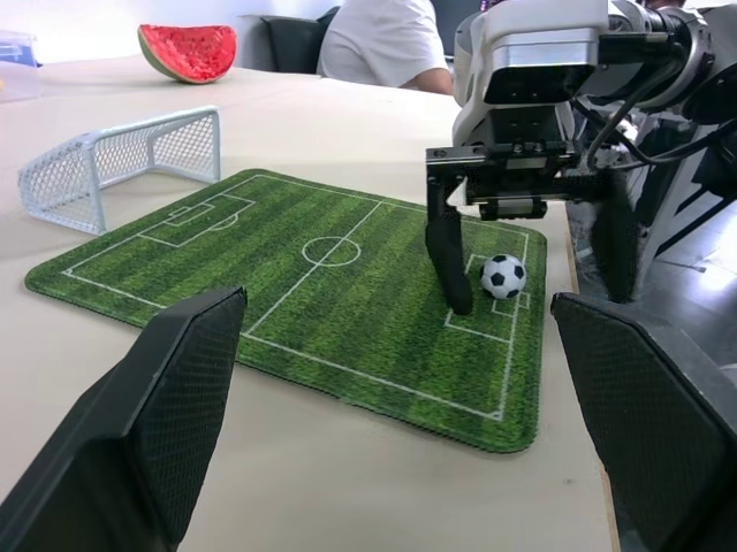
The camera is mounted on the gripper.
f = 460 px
Can you see the ball?
yes
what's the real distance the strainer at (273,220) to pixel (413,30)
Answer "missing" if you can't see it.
missing
Work out how far pixel (42,178) is from the camera's viewpoint.
26.7 centimeters
